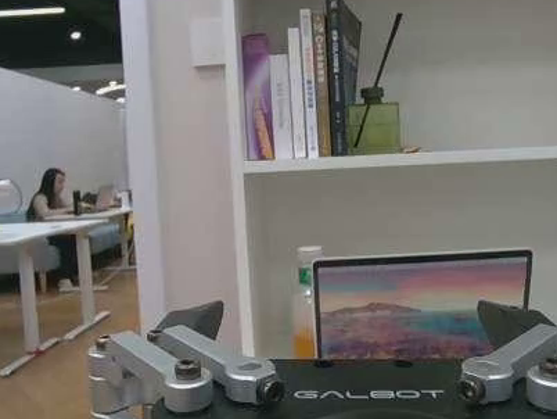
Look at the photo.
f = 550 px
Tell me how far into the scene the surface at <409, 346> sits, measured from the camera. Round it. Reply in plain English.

From where the picture was taken, the surface at <409, 346> is about 76 centimeters away.

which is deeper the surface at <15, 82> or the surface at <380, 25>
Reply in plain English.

Of the surface at <15, 82> and the surface at <380, 25>, the one sitting further away is the surface at <15, 82>.

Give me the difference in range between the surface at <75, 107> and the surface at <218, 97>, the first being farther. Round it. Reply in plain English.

The depth of the surface at <75, 107> minus the depth of the surface at <218, 97> comes out to 490 centimeters.

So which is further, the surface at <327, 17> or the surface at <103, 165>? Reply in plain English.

As for the surface at <327, 17> and the surface at <103, 165>, the farther away is the surface at <103, 165>.

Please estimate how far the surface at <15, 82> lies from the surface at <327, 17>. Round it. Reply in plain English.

The distance of the surface at <15, 82> from the surface at <327, 17> is about 514 centimeters.

